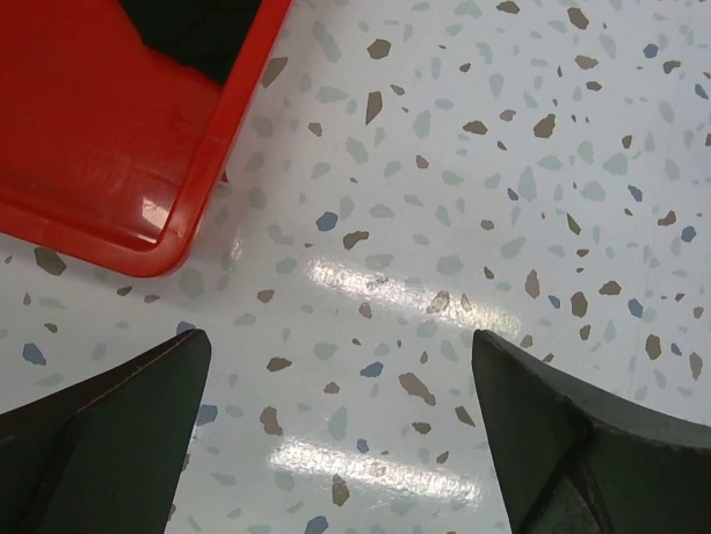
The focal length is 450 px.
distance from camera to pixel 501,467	0.118 meters
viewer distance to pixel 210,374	0.283 meters
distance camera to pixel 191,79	0.296 meters
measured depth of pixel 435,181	0.324 meters
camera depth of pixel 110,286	0.278 meters
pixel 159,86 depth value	0.292 meters
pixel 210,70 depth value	0.287 meters
